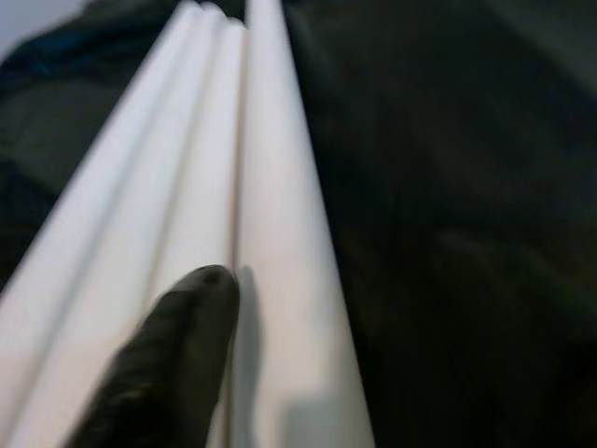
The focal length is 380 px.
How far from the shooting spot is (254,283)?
12.2 centimetres

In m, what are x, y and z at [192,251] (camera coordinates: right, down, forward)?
(-0.042, 0.012, 0.143)

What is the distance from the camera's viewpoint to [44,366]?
0.114 m

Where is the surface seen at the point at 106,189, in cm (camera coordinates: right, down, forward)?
(-8.7, -1.4, 16.6)

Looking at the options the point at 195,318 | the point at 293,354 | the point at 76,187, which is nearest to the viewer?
the point at 195,318

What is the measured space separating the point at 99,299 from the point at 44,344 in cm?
2.1

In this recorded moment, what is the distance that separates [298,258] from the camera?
12.2cm

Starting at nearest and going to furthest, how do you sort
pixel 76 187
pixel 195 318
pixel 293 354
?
pixel 195 318, pixel 293 354, pixel 76 187

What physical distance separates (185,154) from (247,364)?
117mm

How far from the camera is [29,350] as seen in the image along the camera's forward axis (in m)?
0.117

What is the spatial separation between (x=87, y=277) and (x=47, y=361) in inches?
1.18

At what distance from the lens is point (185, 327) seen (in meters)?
0.069

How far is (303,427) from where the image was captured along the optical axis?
0.300ft

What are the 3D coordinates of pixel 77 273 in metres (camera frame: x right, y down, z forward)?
(-0.082, 0.019, 0.136)

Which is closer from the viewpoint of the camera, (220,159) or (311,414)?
(311,414)

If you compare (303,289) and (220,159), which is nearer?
(303,289)

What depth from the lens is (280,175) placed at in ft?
0.498

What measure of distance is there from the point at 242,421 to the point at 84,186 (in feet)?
0.421

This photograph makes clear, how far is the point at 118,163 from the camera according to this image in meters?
0.179

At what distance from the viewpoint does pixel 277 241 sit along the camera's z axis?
0.419 feet

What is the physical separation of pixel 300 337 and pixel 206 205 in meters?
0.076

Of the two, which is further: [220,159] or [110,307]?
[220,159]
